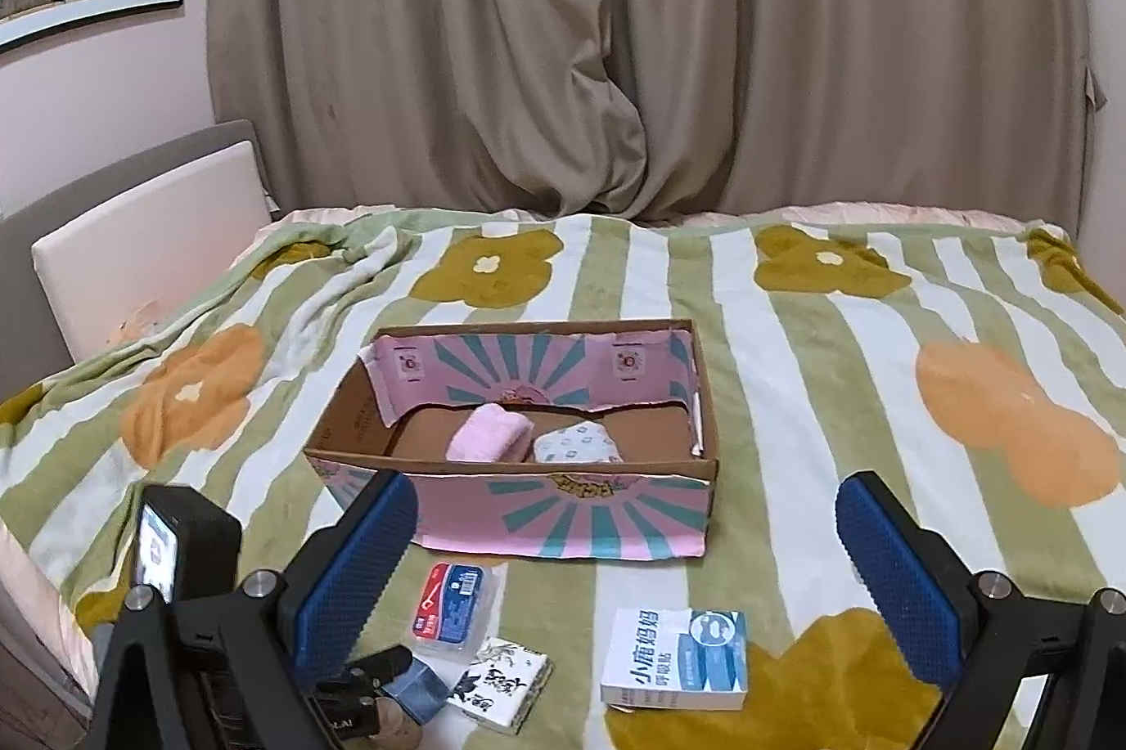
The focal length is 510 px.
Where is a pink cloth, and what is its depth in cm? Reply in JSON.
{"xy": [497, 434], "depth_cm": 42.5}
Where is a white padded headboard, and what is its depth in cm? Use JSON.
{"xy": [219, 209], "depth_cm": 87.8}
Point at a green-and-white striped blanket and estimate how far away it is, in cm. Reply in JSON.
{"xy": [965, 364], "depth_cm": 43.7}
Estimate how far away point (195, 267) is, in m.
0.816
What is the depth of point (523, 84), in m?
0.920
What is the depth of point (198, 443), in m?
0.477
